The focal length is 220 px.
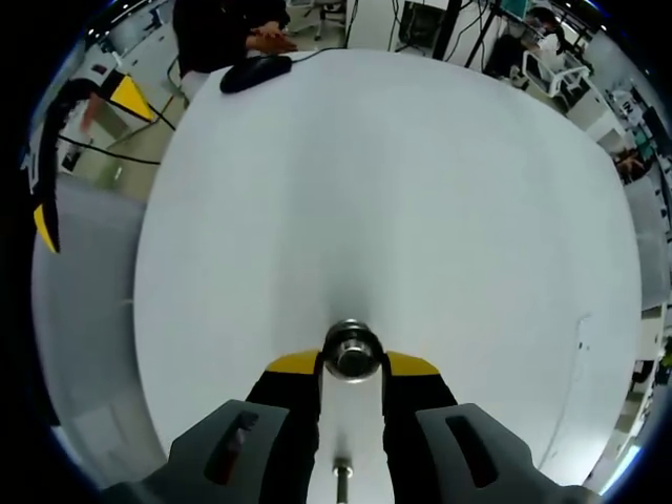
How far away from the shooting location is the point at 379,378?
15.9 centimetres

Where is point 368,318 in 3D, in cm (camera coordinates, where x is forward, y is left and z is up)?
(16.9, -1.9, -4.8)

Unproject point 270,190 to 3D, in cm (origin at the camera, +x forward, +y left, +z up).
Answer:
(19.0, 6.8, 6.1)

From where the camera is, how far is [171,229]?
184 millimetres

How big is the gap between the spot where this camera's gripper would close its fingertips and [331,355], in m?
0.020

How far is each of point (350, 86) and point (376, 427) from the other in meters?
0.369

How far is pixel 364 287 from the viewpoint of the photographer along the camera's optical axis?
0.174 meters

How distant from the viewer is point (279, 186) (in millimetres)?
191

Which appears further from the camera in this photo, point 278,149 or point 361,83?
point 361,83

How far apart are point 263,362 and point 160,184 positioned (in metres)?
0.243

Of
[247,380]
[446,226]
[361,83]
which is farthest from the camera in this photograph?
[361,83]

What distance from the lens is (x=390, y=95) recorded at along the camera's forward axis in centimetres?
21.8

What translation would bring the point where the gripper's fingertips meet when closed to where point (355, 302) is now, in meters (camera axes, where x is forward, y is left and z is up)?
(0.046, -0.005, 0.026)

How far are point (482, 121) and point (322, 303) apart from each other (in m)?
0.301

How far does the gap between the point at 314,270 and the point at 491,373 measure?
0.193 metres

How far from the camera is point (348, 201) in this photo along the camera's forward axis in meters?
0.188

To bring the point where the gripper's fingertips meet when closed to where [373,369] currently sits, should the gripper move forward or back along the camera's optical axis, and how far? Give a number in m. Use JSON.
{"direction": "back", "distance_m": 0.018}

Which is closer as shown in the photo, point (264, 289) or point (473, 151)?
point (264, 289)

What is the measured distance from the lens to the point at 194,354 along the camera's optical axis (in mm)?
160

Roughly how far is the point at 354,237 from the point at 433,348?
0.372 feet

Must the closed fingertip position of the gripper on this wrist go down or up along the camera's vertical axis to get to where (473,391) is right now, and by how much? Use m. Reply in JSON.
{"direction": "down", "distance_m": 0.063}

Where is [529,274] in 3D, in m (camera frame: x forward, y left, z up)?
(0.175, -0.196, -0.019)

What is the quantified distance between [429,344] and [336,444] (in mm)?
123

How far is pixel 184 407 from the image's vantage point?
0.480 ft

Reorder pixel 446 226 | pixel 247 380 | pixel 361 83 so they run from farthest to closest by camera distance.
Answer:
pixel 361 83 → pixel 446 226 → pixel 247 380

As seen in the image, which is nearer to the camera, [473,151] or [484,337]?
[484,337]

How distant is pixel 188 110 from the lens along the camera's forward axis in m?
0.222
